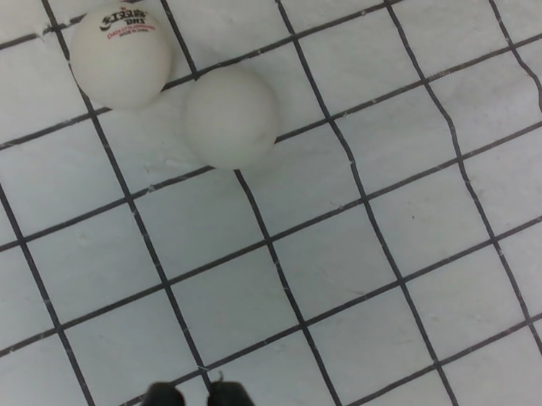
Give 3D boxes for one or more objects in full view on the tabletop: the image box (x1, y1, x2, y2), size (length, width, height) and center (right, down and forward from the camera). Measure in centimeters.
- white ping pong ball: [71, 3, 172, 109], [3.7, 3.0, 3.7], [-5.9, -5.4, 25.8] cm
- white ping pong ball: [182, 66, 282, 169], [3.7, 3.4, 3.2], [-1.8, -3.1, 26.8] cm

